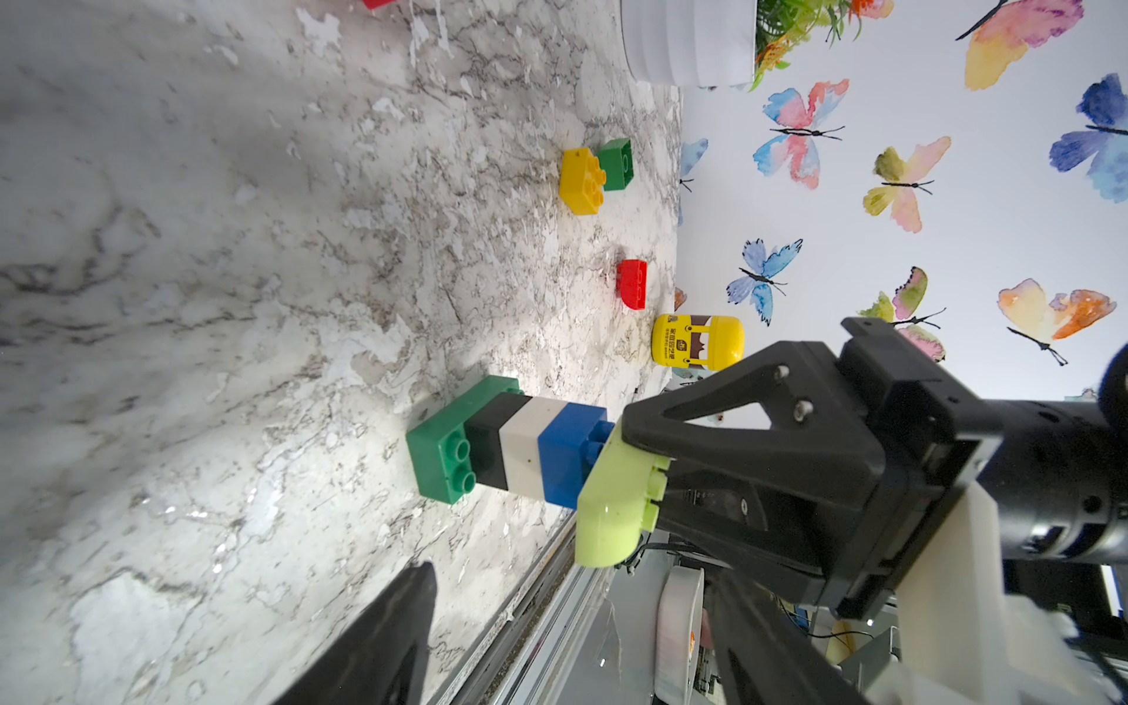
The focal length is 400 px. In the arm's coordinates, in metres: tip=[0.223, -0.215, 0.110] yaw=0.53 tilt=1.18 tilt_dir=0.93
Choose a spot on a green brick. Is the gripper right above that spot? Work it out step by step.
Green brick: at (436, 439)
Going straight down, the gripper lands at: (305, 505)
Offset right in the image ≈ 0.044 m
Offset up in the image ≈ 0.011 m
Image right, in the arm's axes = (cos(yaw), sin(yaw)) = (cos(0.53), sin(0.53)) = (0.863, 0.506)
Image up, in the arm's axes = (-sin(yaw), cos(yaw)) = (-0.506, 0.863)
Move = offset right × image right + offset up × image up = 0.044 × (0.863, 0.506) + 0.011 × (-0.506, 0.863) = (0.032, 0.032) m
Target = tip + move = (0.223, -0.215) + (0.032, 0.032) = (0.255, -0.183) m
Distance to move = √(0.032² + 0.032²) = 0.045 m
Lined up (within 0.02 m)? 0.045 ≥ 0.02, so no
